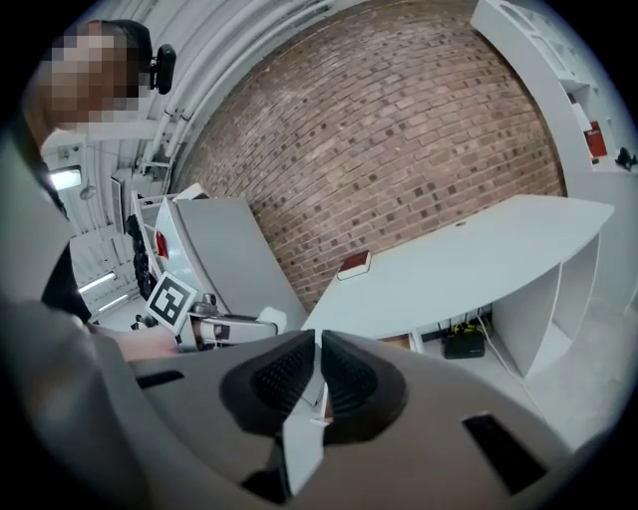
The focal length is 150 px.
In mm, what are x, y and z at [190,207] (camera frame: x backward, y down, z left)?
(-609, -246, 672)

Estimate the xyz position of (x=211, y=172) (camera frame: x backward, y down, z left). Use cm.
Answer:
(-110.1, -76.4, 101.4)

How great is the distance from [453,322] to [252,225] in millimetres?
1485

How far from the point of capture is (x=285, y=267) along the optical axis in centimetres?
112.5

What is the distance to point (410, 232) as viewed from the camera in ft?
2.470

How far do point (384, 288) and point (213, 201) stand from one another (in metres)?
0.984

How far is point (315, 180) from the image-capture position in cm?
83.8

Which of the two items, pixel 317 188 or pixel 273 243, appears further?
pixel 273 243

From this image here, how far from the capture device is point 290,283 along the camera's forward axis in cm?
116.4

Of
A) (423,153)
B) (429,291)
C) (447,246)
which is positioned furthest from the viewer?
(423,153)

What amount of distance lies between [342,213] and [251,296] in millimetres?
694

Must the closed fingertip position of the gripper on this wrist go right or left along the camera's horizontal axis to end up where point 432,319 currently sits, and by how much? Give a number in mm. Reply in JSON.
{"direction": "right", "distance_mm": 243}

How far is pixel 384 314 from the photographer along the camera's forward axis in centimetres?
37.0

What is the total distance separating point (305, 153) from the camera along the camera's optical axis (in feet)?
2.623

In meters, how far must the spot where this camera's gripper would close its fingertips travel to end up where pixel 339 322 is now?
0.368

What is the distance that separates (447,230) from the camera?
0.622m

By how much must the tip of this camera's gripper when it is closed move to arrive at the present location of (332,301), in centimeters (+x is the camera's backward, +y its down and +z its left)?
(-48.0, 13.0, -4.9)

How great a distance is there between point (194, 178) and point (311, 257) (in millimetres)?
1541

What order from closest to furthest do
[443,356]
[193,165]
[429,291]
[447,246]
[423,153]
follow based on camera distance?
1. [429,291]
2. [447,246]
3. [423,153]
4. [443,356]
5. [193,165]

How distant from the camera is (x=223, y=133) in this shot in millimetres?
934

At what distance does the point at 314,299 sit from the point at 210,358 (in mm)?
1115

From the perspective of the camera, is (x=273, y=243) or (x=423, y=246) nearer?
(x=423, y=246)

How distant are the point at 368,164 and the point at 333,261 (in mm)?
607

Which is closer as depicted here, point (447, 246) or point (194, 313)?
point (194, 313)

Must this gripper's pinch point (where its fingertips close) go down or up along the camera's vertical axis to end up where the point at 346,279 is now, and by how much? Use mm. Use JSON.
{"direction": "down", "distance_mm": 65}

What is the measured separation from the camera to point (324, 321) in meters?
0.478

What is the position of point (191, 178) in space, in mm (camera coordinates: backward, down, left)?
(-1235, -842, 1423)
